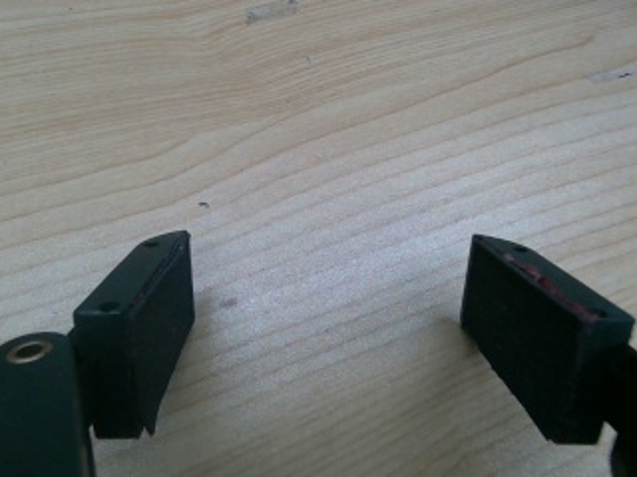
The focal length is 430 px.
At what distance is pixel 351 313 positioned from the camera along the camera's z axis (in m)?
0.112

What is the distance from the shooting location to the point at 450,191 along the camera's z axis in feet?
0.435

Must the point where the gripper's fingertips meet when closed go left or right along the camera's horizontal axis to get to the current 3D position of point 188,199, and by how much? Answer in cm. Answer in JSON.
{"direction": "left", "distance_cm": 3.9}

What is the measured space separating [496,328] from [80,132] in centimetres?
13.0

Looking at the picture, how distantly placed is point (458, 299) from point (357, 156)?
0.172 ft

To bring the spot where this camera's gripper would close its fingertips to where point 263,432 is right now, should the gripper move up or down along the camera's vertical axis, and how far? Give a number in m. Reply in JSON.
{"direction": "down", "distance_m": 0.036}

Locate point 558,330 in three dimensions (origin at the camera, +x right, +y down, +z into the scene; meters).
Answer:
(0.035, 0.014, 0.066)

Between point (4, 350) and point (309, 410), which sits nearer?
point (4, 350)

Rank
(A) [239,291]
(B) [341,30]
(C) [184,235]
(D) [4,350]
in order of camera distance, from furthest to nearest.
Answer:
(B) [341,30]
(A) [239,291]
(C) [184,235]
(D) [4,350]

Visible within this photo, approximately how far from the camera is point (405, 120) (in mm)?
145

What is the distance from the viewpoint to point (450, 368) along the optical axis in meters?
0.107

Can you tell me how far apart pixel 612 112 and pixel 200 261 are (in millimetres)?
146

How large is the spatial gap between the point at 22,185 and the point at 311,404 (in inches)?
4.07

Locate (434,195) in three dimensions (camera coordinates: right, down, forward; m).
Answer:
(0.034, -0.013, 0.131)

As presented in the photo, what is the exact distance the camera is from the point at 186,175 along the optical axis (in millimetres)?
127

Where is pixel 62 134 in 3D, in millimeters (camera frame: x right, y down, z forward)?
(-81, -33, 131)

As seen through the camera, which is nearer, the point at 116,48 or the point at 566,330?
the point at 566,330

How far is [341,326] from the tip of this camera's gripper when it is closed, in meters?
0.016

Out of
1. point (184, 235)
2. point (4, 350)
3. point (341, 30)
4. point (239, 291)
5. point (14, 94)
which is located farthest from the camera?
point (341, 30)

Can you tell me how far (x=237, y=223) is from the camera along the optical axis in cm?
12.1

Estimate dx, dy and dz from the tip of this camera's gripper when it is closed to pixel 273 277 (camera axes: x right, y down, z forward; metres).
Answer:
(-0.013, 0.003, 0.001)

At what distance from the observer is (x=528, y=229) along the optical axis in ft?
0.421

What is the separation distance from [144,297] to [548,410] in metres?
0.065

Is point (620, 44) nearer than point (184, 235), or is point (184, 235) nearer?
point (184, 235)

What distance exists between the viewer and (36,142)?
0.129m

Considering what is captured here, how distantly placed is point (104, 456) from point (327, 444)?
0.156 ft

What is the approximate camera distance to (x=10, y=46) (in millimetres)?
148
